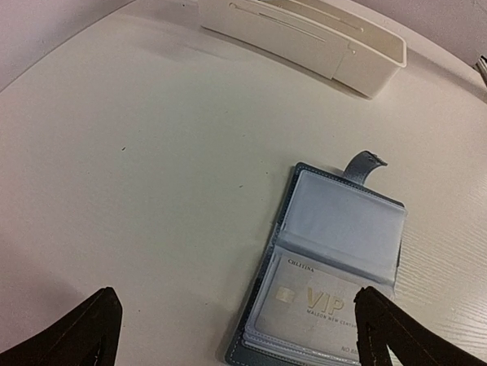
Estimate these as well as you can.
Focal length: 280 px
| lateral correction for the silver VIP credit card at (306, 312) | right |
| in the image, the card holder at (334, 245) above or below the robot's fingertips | above |
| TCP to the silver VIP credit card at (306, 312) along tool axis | 42 millimeters |
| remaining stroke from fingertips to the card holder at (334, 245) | 84 millimeters |
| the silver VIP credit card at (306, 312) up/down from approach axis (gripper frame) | 67 millimeters down |
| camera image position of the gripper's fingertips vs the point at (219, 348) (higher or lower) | higher |
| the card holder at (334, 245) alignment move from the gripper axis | 71 millimeters right; 46 millimeters down |
